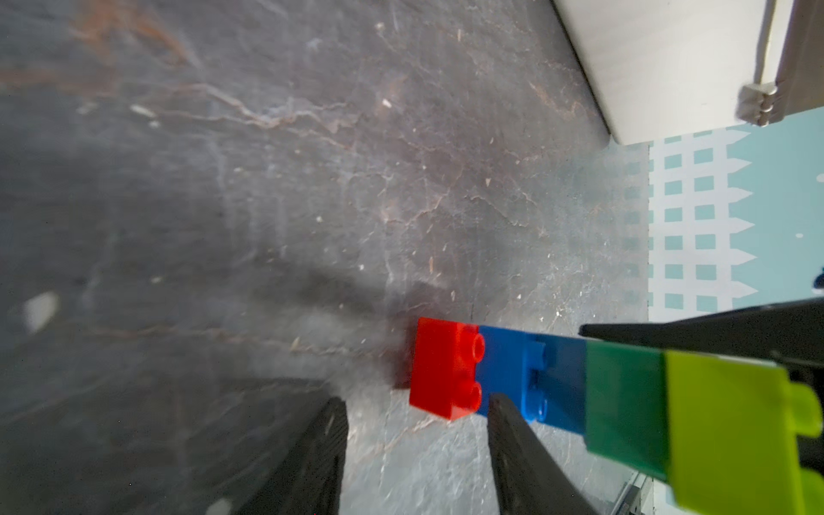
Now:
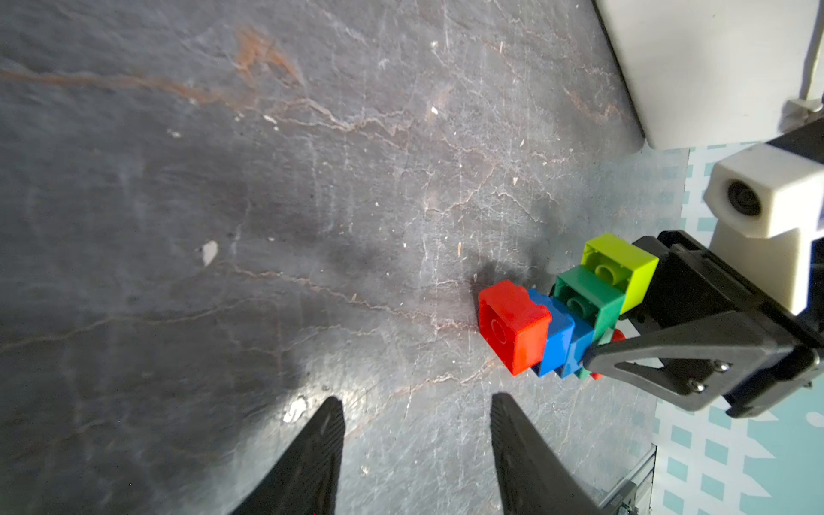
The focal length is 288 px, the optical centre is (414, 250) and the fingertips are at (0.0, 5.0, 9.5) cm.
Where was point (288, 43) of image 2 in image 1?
[168, 8]
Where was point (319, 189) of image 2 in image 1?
[230, 205]
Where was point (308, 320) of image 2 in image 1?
[226, 386]
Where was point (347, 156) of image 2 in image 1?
[271, 159]
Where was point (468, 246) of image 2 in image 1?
[441, 260]
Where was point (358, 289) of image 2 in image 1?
[300, 331]
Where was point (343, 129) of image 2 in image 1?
[264, 125]
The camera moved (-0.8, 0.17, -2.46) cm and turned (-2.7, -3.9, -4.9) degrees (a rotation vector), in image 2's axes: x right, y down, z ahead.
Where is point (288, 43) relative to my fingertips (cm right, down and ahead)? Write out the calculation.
Same point in image 1: (168, 8)
Lens distortion: small
Without the rotation = (168, 8) rotated by (2.7, 3.9, 4.9) degrees = (212, -22)
Parallax in x = 212 - 288 = -76 px
Pixels from centre = 212 - 414 = -202 px
Depth = (focal length · move right - pixels from centre · move ahead) / parallax = (288 · (-0.8) - (-202) · (-2.46)) / (-76) = (-230.4 - 496.92) / (-76) = -727.32 / (-76) = 9.6 cm
Right of the camera ≈ -4.2 cm
Down from the camera ≈ -6.5 cm
Offset = (right, down, depth) - fingertips = (-4.2, -6.5, 9.6) - (0.0, 5.0, 9.5) = (-4.2, -11.5, 0.1) cm
If I closed now, would that point be between the fingertips? no
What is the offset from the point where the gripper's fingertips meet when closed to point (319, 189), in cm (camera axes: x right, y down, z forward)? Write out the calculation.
Same point in image 1: (230, 205)
Lens distortion: small
Without the rotation = (230, 205) rotated by (2.7, 3.9, 4.9) degrees = (260, 179)
Parallax in x = 260 - 319 = -59 px
Pixels from centre = 260 - 414 = -154 px
Depth = (focal length · move right - pixels from centre · move ahead) / parallax = (288 · (-0.8) - (-154) · (-2.46)) / (-59) = (-230.4 - 378.84) / (-59) = -609.24 / (-59) = 10.3 cm
Right of the camera ≈ -3.4 cm
Down from the camera ≈ -2.0 cm
Offset = (right, down, depth) - fingertips = (-3.4, -2.0, 10.3) - (0.0, 5.0, 9.5) = (-3.4, -7.0, 0.8) cm
If I closed now, would that point be between the fingertips? no
